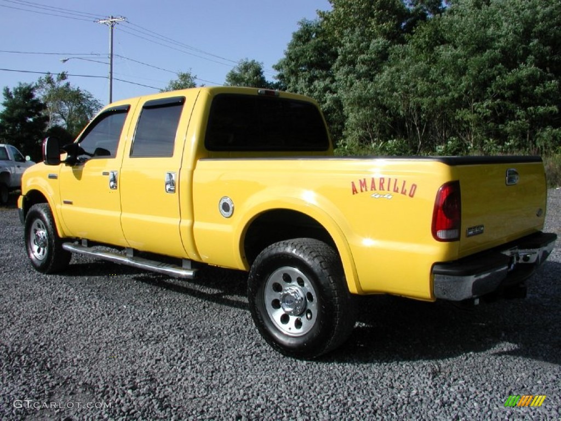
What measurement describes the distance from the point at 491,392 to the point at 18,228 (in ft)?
30.1

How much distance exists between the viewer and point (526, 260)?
3.77 m

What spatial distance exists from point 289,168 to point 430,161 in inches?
40.5

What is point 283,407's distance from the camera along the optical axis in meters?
3.00

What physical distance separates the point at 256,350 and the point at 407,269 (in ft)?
4.41

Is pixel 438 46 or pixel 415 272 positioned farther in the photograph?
pixel 438 46

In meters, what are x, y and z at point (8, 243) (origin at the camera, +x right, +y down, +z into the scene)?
(-4.25, 0.52, 8.18)

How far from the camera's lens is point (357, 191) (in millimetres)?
3287

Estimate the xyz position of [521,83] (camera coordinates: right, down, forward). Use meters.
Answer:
(8.36, -4.39, 18.16)

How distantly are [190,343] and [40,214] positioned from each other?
312cm

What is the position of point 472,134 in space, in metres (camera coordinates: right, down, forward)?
(7.13, -2.82, 19.45)

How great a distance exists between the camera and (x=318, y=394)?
314 cm

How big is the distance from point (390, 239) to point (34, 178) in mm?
4730

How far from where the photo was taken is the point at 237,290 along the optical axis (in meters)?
5.33

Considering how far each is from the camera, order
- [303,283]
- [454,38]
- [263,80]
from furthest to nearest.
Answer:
[263,80] > [454,38] > [303,283]

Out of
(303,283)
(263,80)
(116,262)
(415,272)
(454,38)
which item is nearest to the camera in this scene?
(415,272)

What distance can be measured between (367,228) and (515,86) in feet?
57.3

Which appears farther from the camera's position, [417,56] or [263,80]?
[263,80]

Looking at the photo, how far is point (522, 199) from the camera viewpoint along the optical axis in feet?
12.5

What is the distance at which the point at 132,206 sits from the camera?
15.8ft

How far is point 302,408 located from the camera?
2986 millimetres

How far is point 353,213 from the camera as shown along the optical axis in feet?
10.9

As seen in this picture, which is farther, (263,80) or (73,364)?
(263,80)
